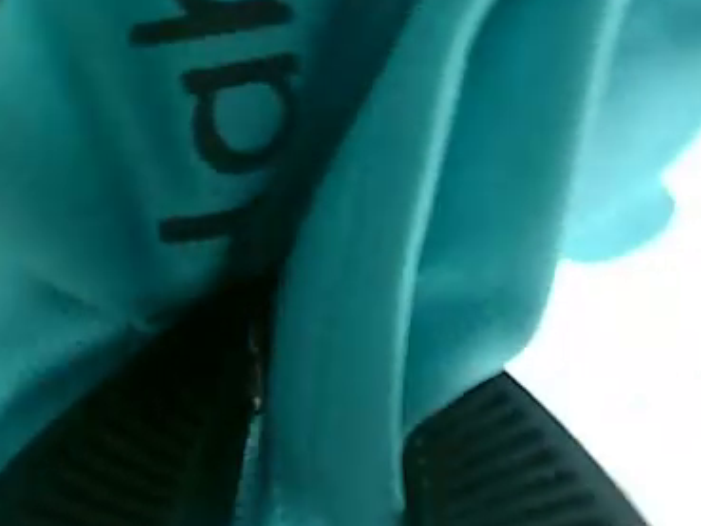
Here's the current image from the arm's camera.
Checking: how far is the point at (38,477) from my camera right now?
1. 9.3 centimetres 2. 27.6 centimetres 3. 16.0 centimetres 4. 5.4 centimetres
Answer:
1.
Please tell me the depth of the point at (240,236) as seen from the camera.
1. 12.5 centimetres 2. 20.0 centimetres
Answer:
1.
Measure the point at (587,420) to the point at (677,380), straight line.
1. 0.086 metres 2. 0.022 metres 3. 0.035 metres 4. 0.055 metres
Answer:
2.
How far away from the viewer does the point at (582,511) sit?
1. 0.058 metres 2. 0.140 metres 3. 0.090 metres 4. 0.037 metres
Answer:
3.
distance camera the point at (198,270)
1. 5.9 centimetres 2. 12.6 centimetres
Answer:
2.
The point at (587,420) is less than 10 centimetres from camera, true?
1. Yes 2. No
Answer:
2.
